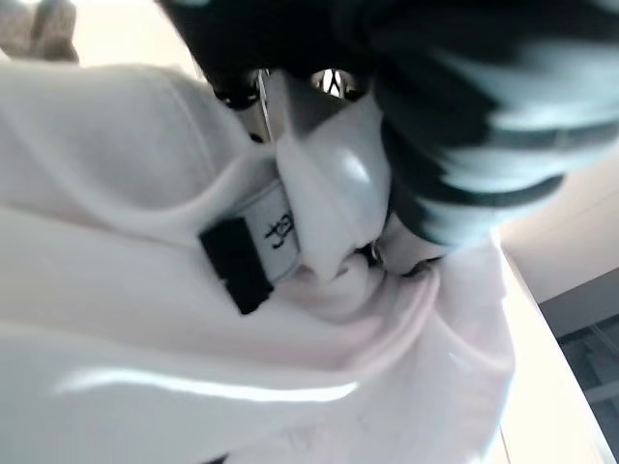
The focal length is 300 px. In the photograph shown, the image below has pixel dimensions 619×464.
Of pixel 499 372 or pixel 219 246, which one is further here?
pixel 499 372

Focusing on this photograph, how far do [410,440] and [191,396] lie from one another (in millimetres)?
79

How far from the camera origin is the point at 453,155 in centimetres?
6.3

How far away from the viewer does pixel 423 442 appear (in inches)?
4.35

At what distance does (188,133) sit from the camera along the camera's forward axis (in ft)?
0.312

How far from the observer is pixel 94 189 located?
89 mm

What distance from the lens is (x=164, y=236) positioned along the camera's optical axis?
0.091 m

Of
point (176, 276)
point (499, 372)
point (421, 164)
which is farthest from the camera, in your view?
point (499, 372)

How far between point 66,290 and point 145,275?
22 mm

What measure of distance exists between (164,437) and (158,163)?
3.34 inches

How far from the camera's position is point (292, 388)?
0.098 m

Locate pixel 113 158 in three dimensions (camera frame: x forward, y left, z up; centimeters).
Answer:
(9.2, 6.1, 2.8)

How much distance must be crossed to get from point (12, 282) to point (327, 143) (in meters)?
0.097

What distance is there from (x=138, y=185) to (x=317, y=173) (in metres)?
0.055

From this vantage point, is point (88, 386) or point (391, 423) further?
point (391, 423)

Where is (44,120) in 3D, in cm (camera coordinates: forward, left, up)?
(8.6, 7.8, 3.7)

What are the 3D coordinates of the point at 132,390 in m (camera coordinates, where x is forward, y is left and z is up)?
(0.091, 0.055, -0.042)

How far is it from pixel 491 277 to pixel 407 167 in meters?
0.060

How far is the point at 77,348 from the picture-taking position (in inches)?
3.38

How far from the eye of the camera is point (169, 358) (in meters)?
0.091

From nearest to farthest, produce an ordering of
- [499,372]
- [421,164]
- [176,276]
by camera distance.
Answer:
[421,164]
[176,276]
[499,372]

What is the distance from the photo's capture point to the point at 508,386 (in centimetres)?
11.2

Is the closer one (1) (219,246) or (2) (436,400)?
(1) (219,246)
